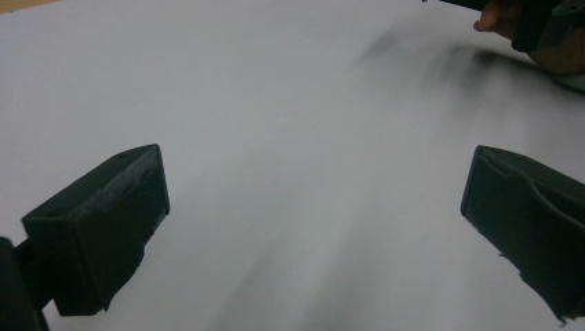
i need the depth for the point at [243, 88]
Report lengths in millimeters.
about 221 mm

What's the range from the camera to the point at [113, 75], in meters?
about 0.222 m

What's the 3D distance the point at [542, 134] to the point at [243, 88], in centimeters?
about 23.0 cm

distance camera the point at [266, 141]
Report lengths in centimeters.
about 18.5 cm

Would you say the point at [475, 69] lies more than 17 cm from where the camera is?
yes

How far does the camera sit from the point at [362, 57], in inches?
about 10.9 in

